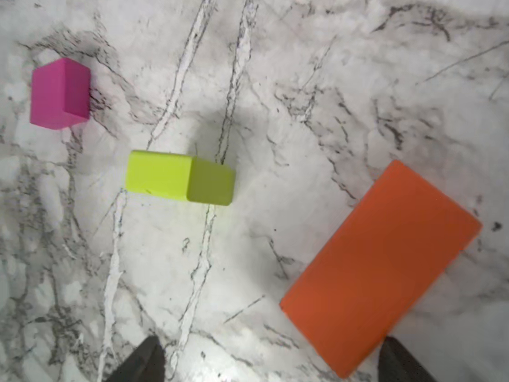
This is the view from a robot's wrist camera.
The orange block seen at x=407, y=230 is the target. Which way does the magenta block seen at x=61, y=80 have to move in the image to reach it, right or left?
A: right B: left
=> A
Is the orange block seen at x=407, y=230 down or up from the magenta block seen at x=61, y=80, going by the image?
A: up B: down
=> B
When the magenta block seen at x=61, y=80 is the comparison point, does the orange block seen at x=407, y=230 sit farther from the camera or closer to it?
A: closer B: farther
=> A
